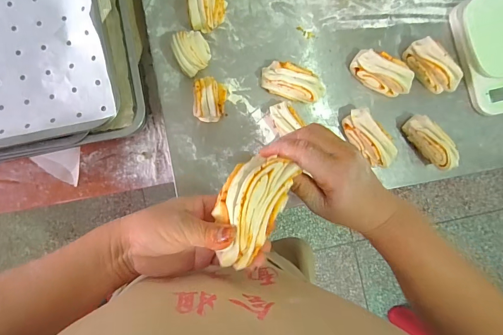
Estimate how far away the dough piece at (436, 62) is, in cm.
52.9
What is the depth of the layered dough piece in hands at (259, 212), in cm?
28.6
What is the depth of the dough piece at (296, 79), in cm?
52.9
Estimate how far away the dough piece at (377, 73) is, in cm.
53.0
